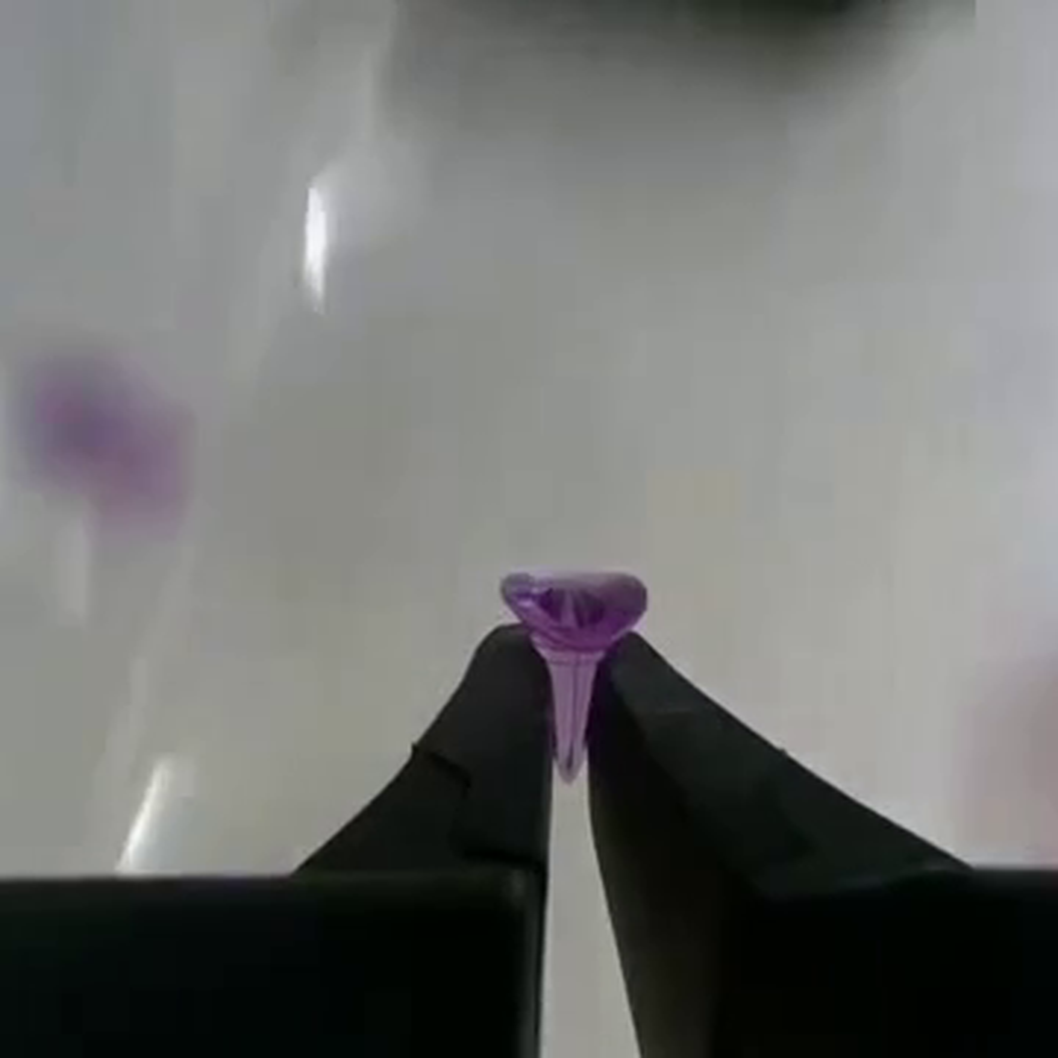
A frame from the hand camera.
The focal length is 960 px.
Let's figure out how wide the small purple decoration near x=98, y=427 is. Use millimeters. 35
Could you estimate how far the small purple decoration near x=98, y=427 is from the camera in millimeters? 212
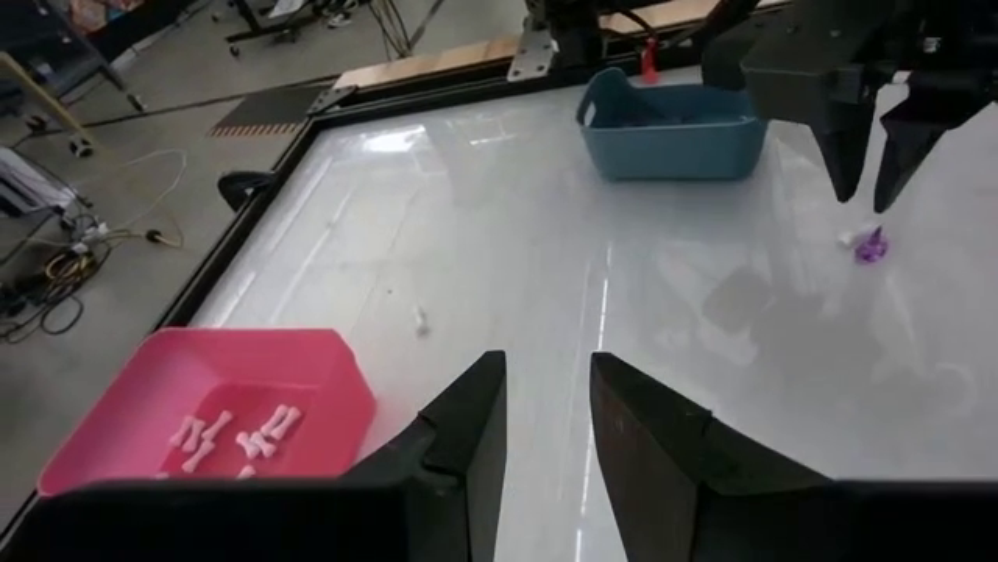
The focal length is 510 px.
Could you estimate how far the pink bin near x=198, y=373 is from the camera in millimeters? 406
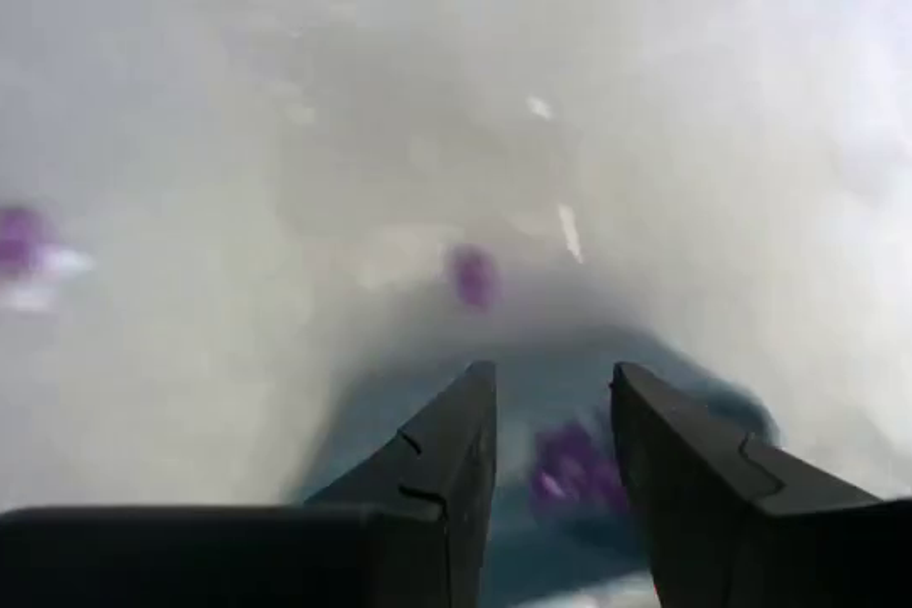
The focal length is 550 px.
Could you estimate how far the small purple decoration near x=472, y=260 is from the camera in millimeters? 196
